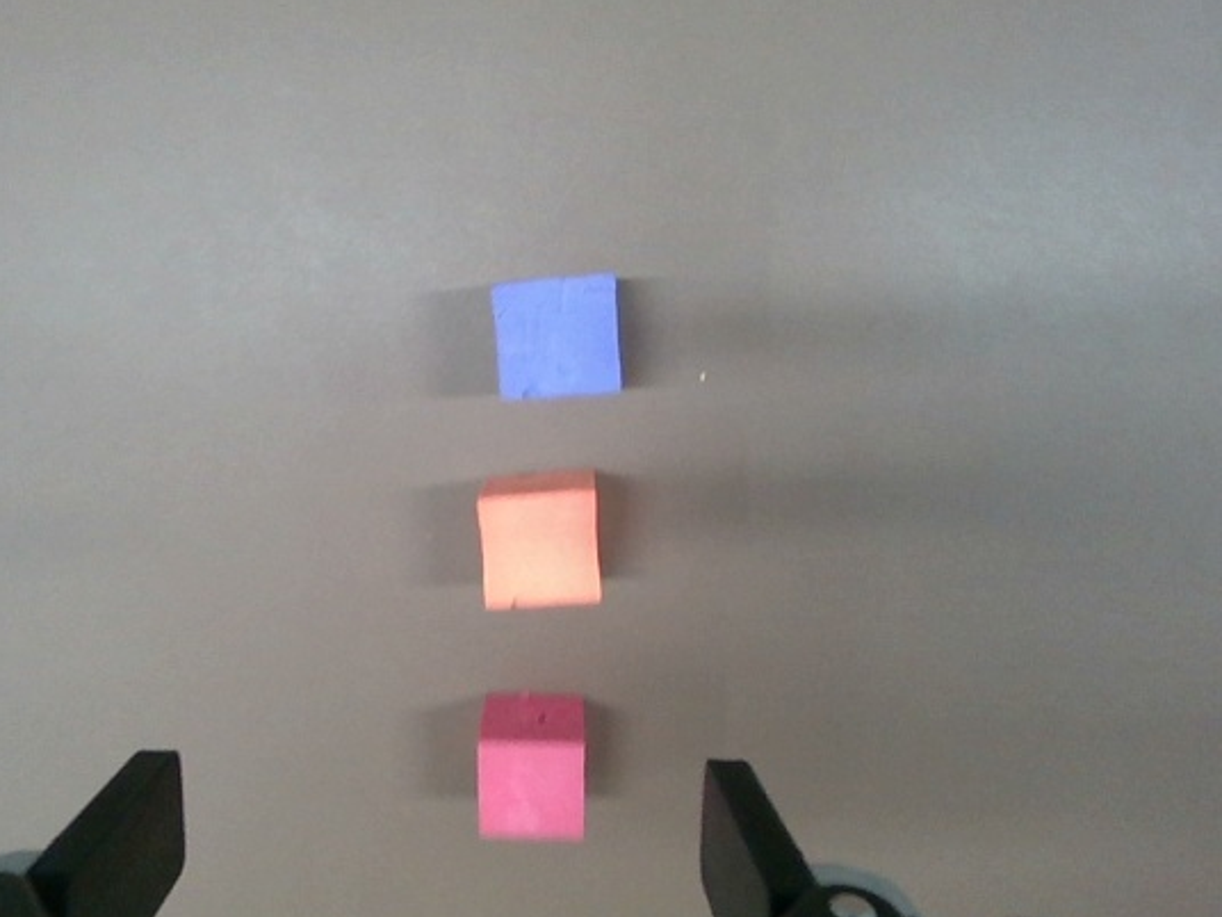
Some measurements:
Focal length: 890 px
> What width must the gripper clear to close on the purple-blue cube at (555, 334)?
6.1cm.
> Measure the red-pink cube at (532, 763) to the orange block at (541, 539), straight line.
13.0cm.
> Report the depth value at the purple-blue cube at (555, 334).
44.1cm.
